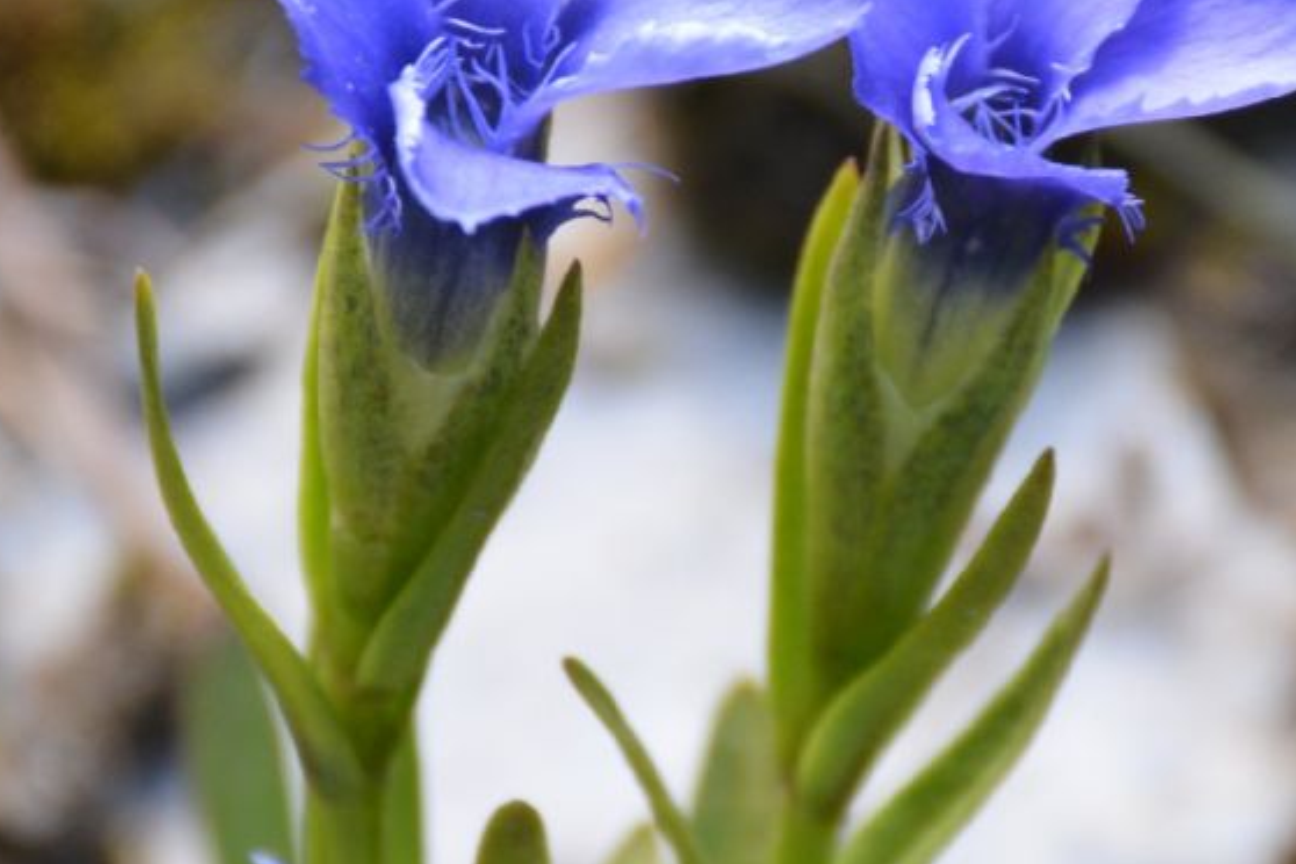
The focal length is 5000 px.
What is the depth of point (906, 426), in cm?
21.5
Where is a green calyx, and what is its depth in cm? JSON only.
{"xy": [888, 430], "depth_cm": 21.5}
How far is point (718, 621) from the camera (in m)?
0.341
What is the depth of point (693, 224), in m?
0.360
